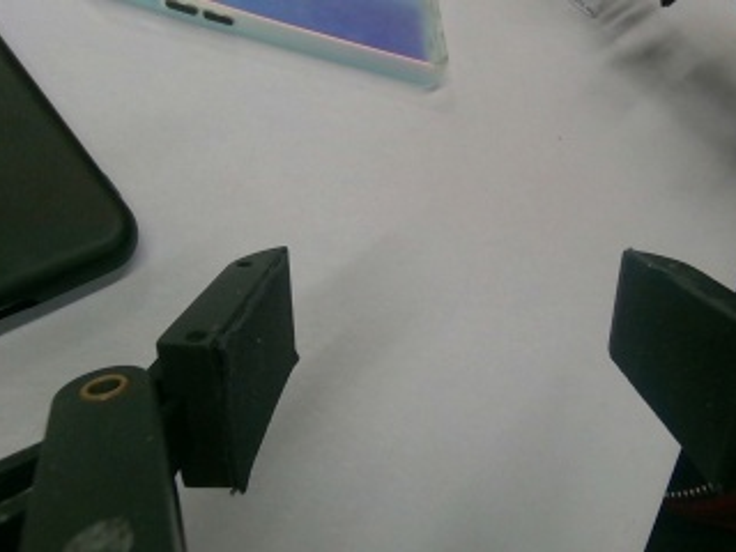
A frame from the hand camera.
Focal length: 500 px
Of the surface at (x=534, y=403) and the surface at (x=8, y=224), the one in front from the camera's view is the surface at (x=8, y=224).
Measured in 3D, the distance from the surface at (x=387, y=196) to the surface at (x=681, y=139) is 21 cm.
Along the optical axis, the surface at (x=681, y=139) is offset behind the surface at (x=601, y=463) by 12 cm.
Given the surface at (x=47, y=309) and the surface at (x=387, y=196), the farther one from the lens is the surface at (x=387, y=196).
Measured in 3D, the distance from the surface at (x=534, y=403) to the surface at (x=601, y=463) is 3 cm.
